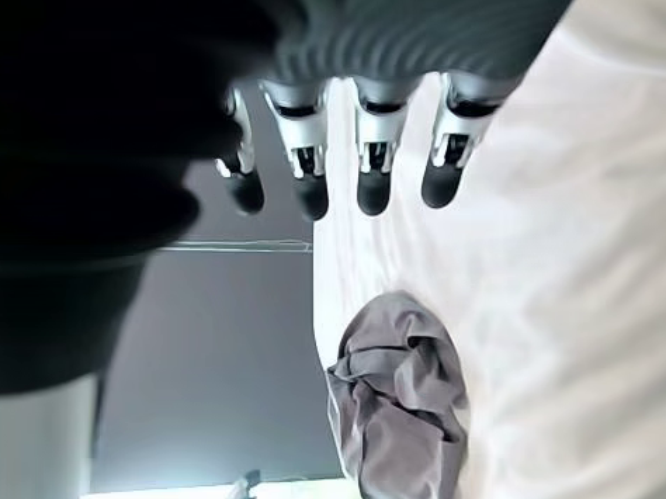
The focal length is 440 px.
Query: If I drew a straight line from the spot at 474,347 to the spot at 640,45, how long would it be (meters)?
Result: 0.224 meters
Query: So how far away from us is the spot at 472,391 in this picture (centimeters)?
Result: 36.5 centimeters
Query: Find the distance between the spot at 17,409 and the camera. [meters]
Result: 0.056 meters
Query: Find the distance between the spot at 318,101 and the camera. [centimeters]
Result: 12.0 centimeters
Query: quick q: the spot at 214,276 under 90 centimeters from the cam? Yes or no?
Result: no
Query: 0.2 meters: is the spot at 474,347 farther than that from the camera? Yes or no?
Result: yes
